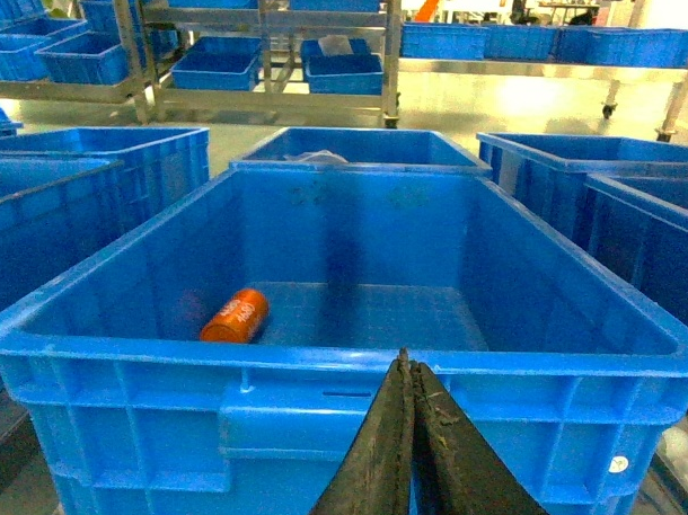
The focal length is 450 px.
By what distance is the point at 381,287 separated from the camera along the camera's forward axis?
602 mm

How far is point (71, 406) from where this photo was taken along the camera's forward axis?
0.640 ft

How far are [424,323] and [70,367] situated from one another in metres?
0.396

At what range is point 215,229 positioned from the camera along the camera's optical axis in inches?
18.83

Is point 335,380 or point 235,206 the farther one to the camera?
point 235,206

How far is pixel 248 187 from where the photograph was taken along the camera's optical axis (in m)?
0.573

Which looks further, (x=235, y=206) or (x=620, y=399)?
(x=235, y=206)

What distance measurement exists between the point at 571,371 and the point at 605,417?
0.036m

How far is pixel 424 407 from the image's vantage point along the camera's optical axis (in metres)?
0.081

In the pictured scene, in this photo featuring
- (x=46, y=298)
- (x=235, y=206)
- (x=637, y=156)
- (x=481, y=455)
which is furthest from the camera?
(x=637, y=156)

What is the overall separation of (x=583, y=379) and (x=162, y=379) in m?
0.181

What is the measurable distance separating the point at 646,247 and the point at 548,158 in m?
0.223

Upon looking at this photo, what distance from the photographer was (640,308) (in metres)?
0.227

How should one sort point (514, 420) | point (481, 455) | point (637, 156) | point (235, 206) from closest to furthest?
1. point (481, 455)
2. point (514, 420)
3. point (235, 206)
4. point (637, 156)

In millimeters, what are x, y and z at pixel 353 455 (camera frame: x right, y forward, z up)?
(1, 70, -31)

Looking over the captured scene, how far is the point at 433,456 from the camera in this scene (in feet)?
0.232

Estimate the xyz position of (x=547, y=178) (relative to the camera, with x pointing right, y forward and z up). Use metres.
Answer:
(0.287, 0.634, 0.111)

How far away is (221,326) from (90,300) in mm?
179

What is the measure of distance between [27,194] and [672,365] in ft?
1.667

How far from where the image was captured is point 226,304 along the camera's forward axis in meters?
0.472

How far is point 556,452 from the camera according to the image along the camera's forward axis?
208 mm

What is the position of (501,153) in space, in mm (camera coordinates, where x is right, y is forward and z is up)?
(302, 866, 199)

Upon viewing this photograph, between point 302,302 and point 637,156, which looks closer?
point 302,302
